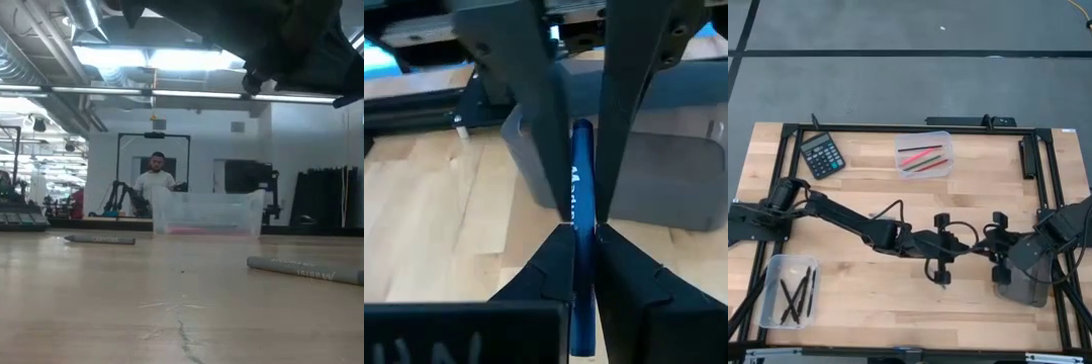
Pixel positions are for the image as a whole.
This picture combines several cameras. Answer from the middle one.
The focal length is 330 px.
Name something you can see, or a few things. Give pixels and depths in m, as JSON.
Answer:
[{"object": "pen", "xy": [581, 226], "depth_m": 0.104}]

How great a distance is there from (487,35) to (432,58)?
0.044 metres

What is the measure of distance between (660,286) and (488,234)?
251 millimetres

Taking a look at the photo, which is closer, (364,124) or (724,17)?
(724,17)

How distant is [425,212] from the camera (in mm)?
335

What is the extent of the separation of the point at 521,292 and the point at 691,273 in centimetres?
22.0

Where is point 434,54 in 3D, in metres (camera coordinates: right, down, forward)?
(-0.049, -0.056, 0.145)

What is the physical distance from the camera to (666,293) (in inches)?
2.40

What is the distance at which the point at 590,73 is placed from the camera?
0.341m

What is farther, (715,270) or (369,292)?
(369,292)

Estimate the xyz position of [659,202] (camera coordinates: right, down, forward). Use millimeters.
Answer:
(91, 17, 259)

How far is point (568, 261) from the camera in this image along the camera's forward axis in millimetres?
77

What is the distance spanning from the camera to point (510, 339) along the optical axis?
0.115 ft

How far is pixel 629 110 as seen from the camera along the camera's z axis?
11.5 centimetres

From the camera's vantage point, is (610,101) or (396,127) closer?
(610,101)

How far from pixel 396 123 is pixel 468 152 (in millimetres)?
122

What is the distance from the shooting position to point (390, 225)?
1.085 feet

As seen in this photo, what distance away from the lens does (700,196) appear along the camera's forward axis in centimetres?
24.0
